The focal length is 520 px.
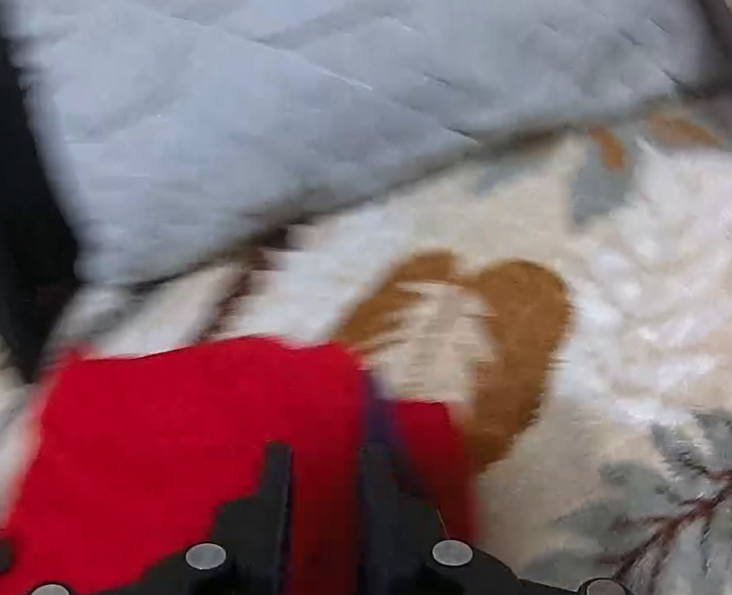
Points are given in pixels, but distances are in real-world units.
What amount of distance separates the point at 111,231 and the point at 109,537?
0.653 feet

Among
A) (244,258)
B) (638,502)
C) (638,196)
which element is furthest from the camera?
(244,258)

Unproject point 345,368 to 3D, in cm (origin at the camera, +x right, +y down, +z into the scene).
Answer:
(-0.7, 2.6, 18.7)

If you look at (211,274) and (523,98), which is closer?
(523,98)

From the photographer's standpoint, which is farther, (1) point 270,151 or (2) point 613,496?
(1) point 270,151

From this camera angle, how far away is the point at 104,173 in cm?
27.7

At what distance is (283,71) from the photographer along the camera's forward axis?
243 mm

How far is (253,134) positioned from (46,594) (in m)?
0.238

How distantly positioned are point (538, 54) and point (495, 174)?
0.222ft

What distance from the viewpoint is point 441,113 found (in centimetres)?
24.5

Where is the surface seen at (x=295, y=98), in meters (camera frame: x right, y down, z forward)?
(-0.034, -0.102, 0.247)

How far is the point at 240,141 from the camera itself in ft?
0.850

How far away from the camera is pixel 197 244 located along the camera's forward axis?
295 mm

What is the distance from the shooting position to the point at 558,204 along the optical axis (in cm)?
22.3

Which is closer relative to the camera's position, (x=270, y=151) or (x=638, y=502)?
(x=638, y=502)

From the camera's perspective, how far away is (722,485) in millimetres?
118

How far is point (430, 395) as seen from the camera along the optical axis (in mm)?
190

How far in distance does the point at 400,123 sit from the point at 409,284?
84mm

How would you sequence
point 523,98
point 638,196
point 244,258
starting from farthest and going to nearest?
point 244,258 > point 523,98 > point 638,196

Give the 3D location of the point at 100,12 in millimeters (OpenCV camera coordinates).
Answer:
(-156, -178, 248)

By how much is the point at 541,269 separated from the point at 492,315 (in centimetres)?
2.9

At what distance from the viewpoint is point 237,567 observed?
76mm

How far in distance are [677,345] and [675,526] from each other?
0.063m
